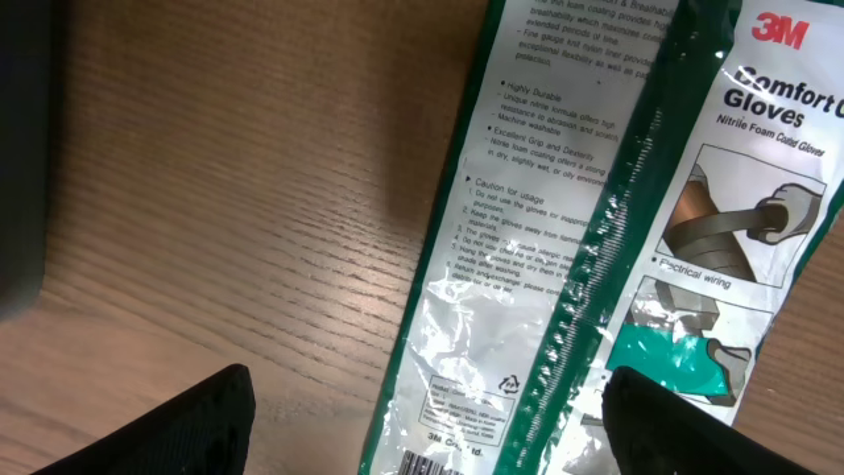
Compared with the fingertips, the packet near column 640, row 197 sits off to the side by 0.076 meters right.
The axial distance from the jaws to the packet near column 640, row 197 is 0.071 meters.
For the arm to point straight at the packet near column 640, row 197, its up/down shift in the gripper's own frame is 0.019 meters up.
